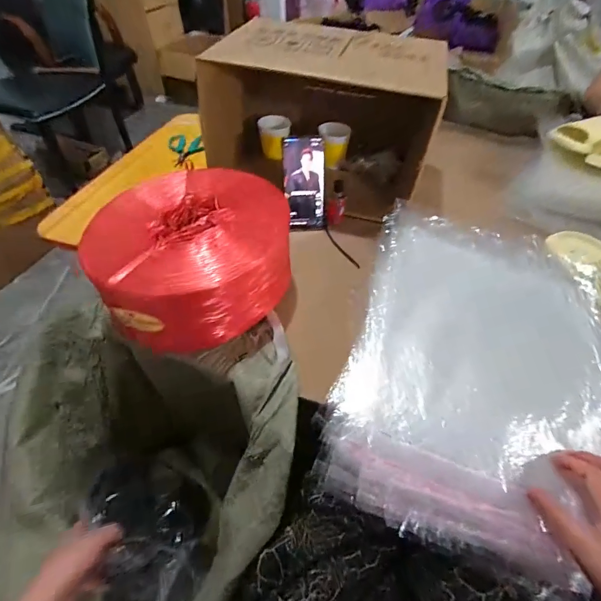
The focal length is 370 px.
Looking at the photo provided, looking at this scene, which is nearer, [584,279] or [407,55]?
[584,279]

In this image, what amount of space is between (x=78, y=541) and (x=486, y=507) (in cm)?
49.4

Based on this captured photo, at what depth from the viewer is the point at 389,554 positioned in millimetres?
451

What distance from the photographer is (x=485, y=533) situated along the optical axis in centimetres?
39.4

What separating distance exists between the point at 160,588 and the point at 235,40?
928 millimetres

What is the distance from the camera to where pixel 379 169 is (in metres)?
0.786

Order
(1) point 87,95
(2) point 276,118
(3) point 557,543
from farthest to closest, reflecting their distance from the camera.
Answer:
(1) point 87,95
(2) point 276,118
(3) point 557,543

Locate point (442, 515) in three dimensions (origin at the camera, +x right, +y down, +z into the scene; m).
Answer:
(0.156, 0.237, 0.406)

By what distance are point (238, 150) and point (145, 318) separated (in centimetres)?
52.3

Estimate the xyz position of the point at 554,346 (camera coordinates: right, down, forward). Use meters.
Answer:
(0.400, 0.072, 0.581)

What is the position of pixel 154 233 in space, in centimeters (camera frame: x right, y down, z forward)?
(-20.1, -9.2, 50.8)

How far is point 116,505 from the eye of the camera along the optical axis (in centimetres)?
58.1

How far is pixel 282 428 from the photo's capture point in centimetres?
47.0

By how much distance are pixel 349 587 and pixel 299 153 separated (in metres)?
0.641

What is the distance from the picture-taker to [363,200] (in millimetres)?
821

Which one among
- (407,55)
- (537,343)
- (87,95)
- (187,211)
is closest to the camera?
(187,211)

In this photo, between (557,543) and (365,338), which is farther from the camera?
(365,338)

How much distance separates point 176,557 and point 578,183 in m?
1.086

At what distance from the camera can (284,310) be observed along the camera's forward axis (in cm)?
56.2

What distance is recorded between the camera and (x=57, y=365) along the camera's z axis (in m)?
0.667

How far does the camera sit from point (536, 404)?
1.940ft

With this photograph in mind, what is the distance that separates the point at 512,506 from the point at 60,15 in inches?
104.01

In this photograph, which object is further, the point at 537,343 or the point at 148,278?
the point at 537,343
